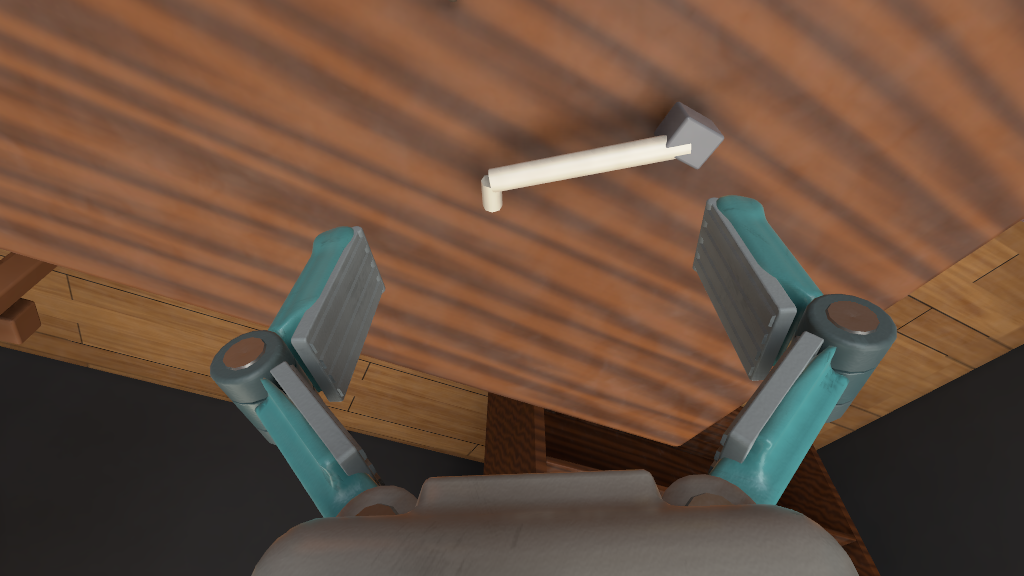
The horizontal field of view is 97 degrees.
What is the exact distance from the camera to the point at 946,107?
29.8cm

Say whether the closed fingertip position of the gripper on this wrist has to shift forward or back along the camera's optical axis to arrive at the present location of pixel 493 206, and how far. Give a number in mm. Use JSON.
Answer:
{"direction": "forward", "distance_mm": 181}

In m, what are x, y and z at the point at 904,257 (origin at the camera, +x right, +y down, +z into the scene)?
(0.331, -0.026, 0.382)

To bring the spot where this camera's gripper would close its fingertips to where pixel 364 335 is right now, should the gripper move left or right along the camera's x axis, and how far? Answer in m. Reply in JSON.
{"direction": "left", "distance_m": 0.048}

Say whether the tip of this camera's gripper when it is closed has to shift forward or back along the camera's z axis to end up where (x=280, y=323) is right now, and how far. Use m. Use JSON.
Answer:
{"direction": "back", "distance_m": 0.033}

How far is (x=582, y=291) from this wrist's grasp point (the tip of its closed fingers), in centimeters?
28.3

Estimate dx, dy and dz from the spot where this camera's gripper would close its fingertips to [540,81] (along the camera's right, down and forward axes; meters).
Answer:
(0.012, -0.119, 0.153)

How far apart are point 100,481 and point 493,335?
6.356 ft

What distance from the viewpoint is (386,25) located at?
269 mm

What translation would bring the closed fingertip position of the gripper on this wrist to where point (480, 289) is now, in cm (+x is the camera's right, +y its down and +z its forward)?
(-3.5, 1.4, 27.6)

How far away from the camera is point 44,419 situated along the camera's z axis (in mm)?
1640

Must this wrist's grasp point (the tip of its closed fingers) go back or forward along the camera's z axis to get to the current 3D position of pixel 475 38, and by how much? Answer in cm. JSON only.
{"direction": "forward", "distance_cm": 13.7}

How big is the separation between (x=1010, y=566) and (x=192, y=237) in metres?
2.427

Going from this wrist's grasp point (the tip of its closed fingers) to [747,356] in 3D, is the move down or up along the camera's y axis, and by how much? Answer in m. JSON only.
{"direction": "down", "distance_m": 0.029}

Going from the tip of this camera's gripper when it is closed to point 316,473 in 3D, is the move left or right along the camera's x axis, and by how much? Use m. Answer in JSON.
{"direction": "left", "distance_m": 0.041}

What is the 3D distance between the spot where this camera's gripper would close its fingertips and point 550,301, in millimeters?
288

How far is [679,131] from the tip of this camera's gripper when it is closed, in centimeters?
18.7

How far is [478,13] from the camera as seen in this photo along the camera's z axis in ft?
0.866

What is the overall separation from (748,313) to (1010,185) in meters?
0.400

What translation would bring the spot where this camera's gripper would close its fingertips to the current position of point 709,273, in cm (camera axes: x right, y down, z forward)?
(4.8, 0.9, -1.1)
